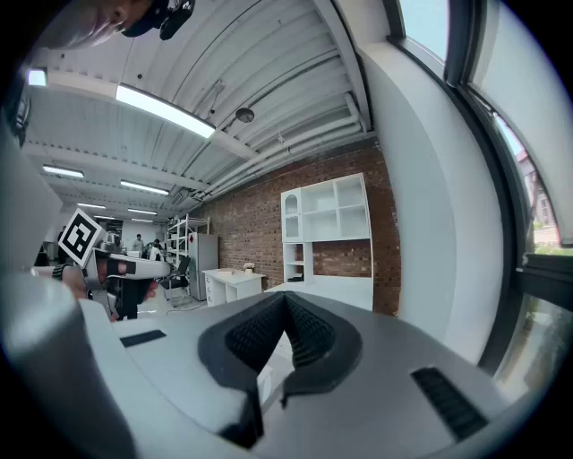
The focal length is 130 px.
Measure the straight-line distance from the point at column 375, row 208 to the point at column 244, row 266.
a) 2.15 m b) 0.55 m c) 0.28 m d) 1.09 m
a) 2.15 m
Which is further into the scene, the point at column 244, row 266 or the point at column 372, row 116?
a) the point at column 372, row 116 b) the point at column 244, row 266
b) the point at column 244, row 266
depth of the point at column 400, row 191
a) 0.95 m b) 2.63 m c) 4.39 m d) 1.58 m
a) 0.95 m
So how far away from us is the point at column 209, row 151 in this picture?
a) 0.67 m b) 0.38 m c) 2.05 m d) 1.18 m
c) 2.05 m
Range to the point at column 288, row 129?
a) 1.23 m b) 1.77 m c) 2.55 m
b) 1.77 m
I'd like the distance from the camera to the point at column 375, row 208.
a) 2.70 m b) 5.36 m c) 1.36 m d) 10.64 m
c) 1.36 m
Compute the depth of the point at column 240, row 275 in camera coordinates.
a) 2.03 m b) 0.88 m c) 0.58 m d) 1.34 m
a) 2.03 m
